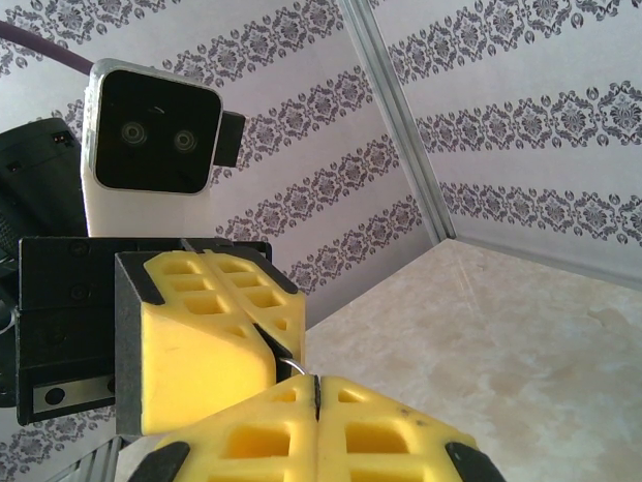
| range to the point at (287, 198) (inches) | 29.3 |
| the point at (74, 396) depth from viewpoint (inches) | 5.7 |
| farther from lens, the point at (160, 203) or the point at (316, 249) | point at (316, 249) |
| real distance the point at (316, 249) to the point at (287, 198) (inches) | 4.5 |
